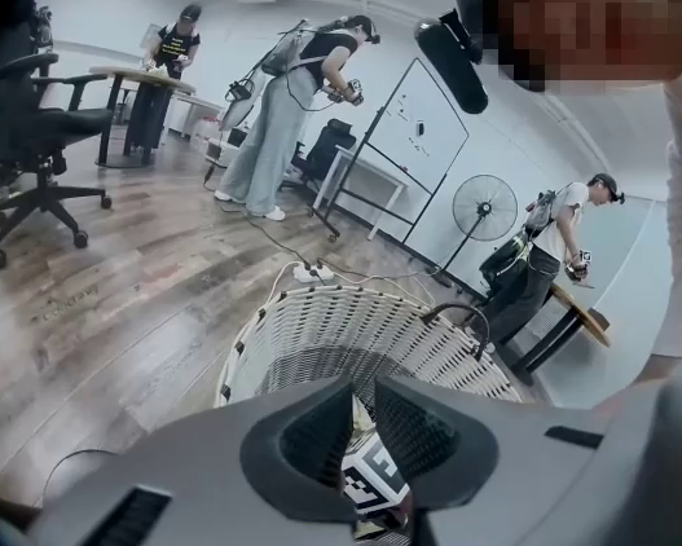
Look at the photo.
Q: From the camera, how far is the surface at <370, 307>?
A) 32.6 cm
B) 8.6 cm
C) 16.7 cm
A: A
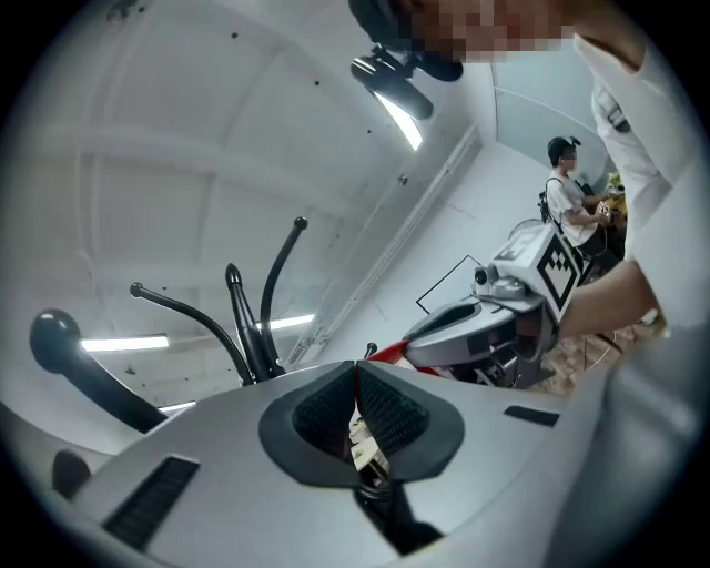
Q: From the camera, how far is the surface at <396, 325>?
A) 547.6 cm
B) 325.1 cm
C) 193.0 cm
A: B
